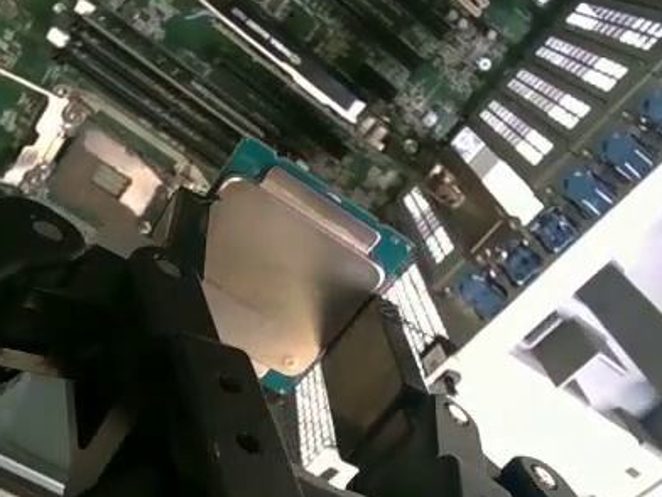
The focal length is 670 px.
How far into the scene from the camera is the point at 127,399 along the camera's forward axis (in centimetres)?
8.8

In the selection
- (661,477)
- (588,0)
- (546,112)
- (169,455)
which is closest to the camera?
(169,455)

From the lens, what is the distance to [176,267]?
111 millimetres

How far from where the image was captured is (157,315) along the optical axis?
0.311 feet

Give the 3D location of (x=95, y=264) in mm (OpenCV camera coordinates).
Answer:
(-39, 3, 108)

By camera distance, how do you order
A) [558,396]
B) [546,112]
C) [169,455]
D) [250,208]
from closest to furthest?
[169,455] < [250,208] < [546,112] < [558,396]

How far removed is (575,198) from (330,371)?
17.5 centimetres

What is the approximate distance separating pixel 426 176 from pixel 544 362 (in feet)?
0.603

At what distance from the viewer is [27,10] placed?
345mm

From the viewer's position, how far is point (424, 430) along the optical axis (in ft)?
0.369

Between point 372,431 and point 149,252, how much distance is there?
0.054m

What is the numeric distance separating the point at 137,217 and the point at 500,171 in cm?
20.9

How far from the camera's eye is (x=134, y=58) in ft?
1.177

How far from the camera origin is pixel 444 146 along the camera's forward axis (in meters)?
0.401

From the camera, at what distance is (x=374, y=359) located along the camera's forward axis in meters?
0.140

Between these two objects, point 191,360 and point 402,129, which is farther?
point 402,129

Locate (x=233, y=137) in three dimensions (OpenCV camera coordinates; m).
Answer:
(-0.056, -0.063, 0.382)

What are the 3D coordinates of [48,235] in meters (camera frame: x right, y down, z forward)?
(-0.044, -0.002, 0.101)

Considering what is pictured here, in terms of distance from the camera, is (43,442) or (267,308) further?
(43,442)

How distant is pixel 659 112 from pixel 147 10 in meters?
0.246

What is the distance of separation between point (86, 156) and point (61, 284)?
301 millimetres

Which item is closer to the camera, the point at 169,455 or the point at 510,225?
the point at 169,455

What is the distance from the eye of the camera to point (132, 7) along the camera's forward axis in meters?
0.350
